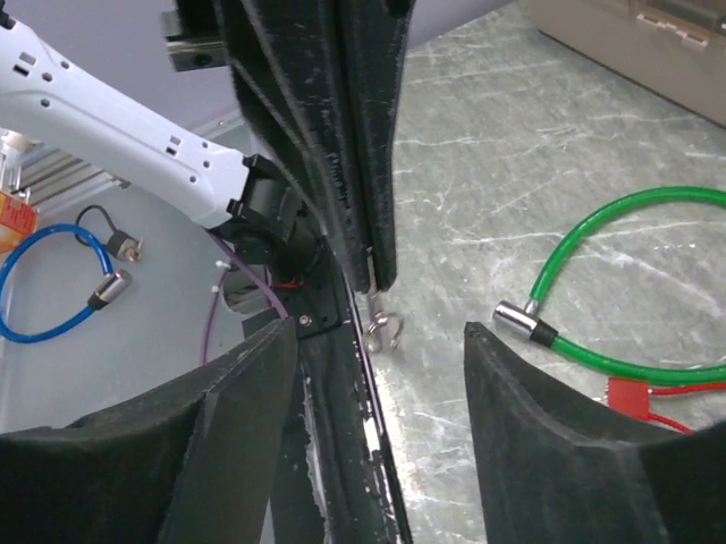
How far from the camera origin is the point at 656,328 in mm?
411

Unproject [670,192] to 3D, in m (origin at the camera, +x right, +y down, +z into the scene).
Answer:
(0.292, -0.076, 0.446)

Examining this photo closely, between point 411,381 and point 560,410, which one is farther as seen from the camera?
point 411,381

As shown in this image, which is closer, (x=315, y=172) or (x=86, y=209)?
(x=315, y=172)

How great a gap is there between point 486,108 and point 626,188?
7.58 inches

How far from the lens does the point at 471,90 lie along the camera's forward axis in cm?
59.7

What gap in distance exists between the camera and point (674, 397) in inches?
15.19

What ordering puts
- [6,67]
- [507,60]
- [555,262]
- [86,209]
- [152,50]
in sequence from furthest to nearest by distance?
[86,209] → [152,50] → [507,60] → [555,262] → [6,67]

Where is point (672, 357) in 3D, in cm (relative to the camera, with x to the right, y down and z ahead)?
(26.2, 7.3, 39.8)

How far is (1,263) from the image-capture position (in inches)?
31.07

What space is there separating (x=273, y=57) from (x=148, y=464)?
0.304 feet

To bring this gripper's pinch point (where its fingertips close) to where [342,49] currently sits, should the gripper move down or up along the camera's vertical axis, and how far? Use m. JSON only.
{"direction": "up", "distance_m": 0.073}

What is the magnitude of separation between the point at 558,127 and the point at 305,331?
35.7cm

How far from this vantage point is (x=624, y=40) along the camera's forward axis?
1.543ft

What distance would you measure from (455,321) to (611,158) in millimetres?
235

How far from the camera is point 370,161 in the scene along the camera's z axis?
0.439ft

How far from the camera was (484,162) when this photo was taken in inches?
21.52

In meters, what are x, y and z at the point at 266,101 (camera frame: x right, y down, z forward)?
(-0.029, -0.051, 0.150)

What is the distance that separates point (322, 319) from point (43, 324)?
0.426 meters

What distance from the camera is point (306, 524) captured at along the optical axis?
0.453 metres

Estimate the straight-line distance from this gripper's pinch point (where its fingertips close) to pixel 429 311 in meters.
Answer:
0.355

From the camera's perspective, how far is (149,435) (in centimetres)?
6.6

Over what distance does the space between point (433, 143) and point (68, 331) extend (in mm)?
537

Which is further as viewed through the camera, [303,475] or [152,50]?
[152,50]

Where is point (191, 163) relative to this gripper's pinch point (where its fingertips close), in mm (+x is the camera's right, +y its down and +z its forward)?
(-148, -109, 273)

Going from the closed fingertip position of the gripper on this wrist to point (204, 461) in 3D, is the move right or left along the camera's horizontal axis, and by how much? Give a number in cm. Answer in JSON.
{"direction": "left", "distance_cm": 3.0}

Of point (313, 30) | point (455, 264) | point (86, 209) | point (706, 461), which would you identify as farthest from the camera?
point (86, 209)
